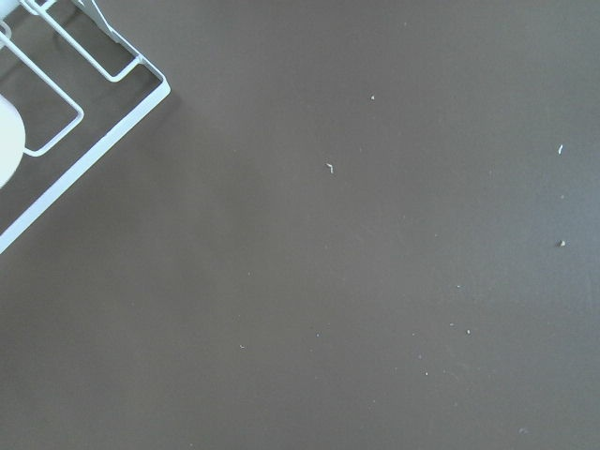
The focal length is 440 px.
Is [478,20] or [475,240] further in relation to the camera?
[478,20]

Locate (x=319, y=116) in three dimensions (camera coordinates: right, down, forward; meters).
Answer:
(0.014, -0.082, 0.324)

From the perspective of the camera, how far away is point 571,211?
1.059 feet

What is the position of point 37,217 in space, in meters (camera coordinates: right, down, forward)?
(-0.181, -0.007, 0.299)

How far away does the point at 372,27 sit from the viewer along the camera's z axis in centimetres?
33.9

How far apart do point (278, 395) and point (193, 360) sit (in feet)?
0.201

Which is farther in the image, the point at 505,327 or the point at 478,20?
the point at 478,20

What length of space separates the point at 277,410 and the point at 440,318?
127 mm

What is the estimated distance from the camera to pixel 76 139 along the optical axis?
30.8cm

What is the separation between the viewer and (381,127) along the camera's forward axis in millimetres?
326

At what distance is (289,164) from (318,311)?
0.107 meters

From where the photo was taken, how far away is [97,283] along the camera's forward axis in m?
0.295

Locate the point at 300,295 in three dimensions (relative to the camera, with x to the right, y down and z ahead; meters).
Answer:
(0.000, 0.047, 0.301)

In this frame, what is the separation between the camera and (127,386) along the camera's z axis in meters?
0.285

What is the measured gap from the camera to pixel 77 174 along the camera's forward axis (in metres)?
0.303

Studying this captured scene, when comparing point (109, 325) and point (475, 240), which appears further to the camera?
point (475, 240)

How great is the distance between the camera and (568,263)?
0.316 meters

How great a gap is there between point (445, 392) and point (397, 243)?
106 millimetres

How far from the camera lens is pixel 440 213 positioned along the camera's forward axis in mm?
317

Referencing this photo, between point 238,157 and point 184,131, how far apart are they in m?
0.044

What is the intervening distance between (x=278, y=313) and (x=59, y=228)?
16.2 cm
